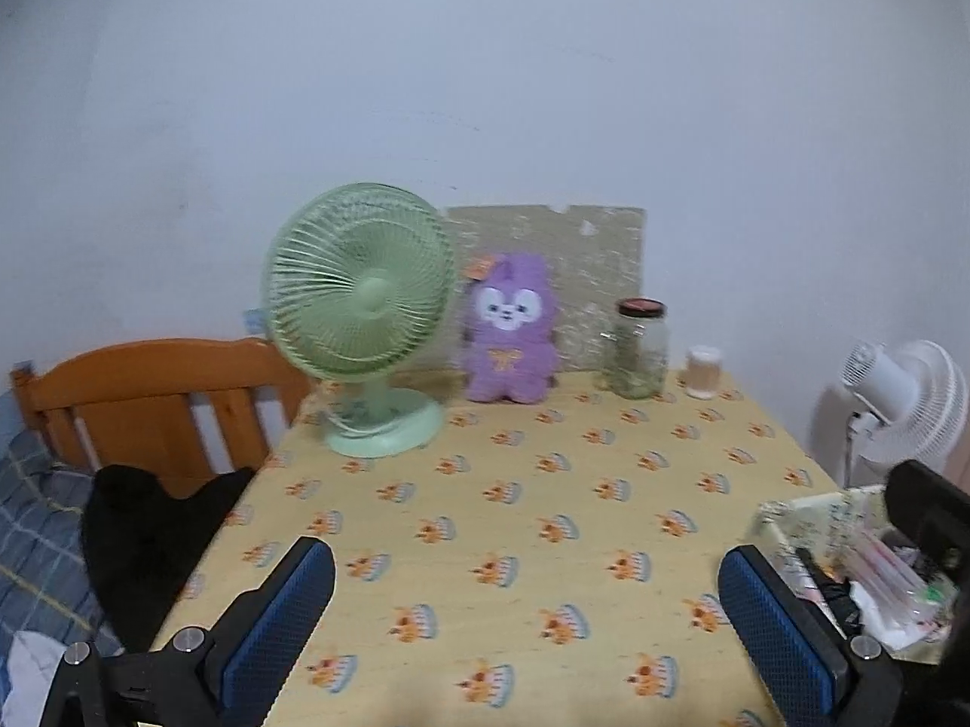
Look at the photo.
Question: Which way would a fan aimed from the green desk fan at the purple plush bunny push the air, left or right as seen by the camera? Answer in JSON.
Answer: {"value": "right"}

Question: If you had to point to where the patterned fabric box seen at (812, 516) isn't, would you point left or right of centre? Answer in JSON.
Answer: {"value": "left"}

